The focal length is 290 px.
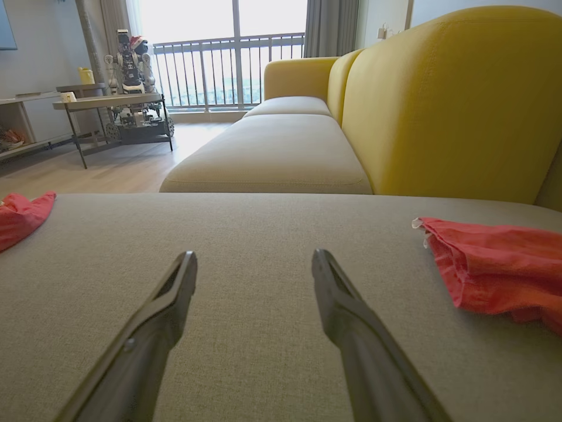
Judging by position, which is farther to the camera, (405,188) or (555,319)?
(405,188)

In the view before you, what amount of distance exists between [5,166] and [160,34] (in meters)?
2.668

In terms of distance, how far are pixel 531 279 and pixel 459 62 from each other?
490mm

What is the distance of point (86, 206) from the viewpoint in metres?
0.485

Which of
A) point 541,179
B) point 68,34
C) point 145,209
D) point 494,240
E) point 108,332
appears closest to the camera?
point 108,332

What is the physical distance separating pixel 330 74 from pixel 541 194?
2259mm

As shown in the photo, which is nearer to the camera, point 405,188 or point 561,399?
point 561,399

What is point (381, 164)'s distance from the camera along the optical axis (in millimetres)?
735

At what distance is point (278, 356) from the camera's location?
8.76 inches

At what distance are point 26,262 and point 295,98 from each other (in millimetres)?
2502

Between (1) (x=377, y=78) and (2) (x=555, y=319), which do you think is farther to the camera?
(1) (x=377, y=78)

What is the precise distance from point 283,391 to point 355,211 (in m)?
0.300

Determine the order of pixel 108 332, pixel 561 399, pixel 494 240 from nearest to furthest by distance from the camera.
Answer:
pixel 561 399
pixel 108 332
pixel 494 240

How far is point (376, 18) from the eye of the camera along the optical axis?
8.050ft

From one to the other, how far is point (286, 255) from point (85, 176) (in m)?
2.119

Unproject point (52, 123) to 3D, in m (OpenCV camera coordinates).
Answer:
(-2.000, -0.780, 2.380)

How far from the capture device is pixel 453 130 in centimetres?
61.6

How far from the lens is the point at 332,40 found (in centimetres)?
349.9

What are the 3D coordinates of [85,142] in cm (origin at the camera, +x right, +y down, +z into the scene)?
(-202.7, -71.6, 284.9)

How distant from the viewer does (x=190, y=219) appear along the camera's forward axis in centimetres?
41.8

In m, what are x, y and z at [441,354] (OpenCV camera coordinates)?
(0.124, 0.111, 0.226)

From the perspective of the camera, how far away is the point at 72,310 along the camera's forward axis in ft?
0.843

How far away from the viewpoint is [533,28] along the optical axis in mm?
545
